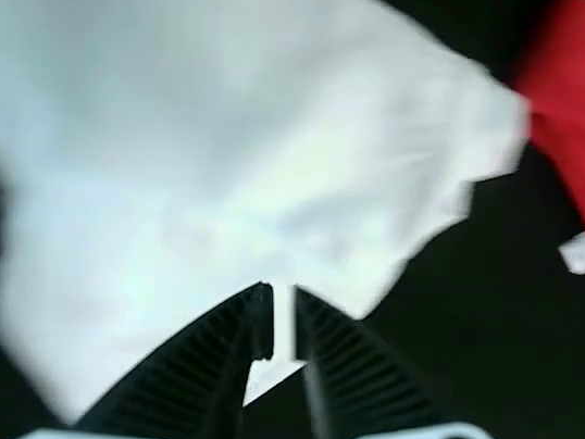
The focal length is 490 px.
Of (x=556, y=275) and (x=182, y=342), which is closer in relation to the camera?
(x=182, y=342)

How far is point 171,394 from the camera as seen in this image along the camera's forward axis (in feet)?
0.298

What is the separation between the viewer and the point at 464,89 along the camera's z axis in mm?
216

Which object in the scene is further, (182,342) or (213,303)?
(213,303)

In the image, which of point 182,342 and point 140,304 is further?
point 140,304

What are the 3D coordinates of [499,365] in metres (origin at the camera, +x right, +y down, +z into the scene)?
(0.096, 0.068, 0.224)

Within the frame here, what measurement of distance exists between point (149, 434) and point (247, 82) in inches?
6.19

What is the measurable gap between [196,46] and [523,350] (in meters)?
0.199

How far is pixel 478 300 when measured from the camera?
222 millimetres

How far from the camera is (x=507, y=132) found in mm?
219

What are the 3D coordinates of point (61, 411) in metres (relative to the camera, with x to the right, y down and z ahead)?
(-0.096, 0.080, 0.207)

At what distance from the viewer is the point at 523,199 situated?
0.221 metres

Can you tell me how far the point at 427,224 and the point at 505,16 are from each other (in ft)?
0.320

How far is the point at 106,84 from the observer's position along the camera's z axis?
20.3cm

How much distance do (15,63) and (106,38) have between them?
0.036 m

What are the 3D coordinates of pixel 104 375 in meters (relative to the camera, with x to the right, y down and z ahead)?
(-0.079, 0.066, 0.209)

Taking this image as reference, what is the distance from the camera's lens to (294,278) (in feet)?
0.702

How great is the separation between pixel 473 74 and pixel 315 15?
2.90 inches

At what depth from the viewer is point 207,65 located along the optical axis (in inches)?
8.10

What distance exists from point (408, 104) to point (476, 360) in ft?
0.394

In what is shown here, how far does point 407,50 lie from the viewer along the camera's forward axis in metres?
0.213
